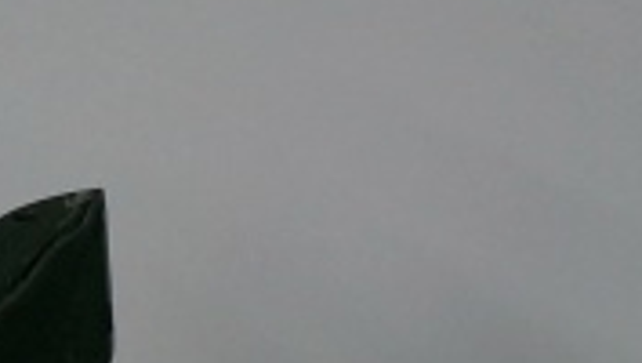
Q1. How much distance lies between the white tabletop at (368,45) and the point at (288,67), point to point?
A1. ~31 millimetres

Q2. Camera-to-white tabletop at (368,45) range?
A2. I'd say 288 millimetres.

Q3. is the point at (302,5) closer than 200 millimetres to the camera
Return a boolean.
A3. false

